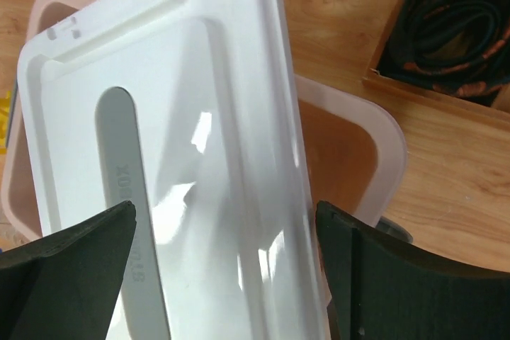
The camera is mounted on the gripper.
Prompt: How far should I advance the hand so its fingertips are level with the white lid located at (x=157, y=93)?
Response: 6.0 centimeters

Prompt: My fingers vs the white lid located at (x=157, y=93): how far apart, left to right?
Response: left: 3.9 centimeters

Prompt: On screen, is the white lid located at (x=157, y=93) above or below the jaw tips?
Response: above

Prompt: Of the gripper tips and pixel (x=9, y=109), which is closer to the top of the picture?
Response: pixel (x=9, y=109)

